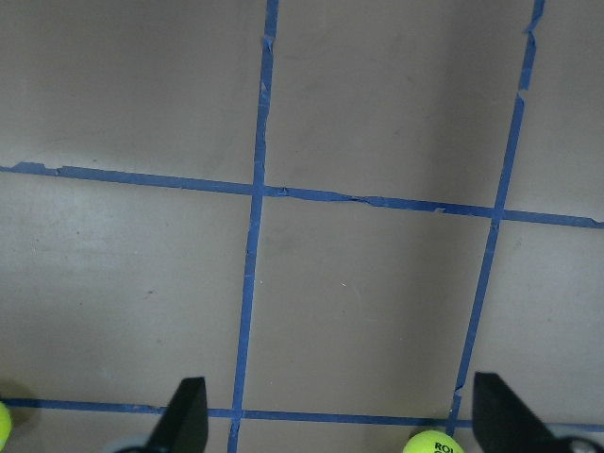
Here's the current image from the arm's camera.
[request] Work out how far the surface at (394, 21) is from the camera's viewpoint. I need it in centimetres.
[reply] approximately 38.4 centimeters
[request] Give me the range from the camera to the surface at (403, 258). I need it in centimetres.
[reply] approximately 43.6 centimeters
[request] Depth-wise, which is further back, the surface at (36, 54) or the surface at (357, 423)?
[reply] the surface at (357, 423)
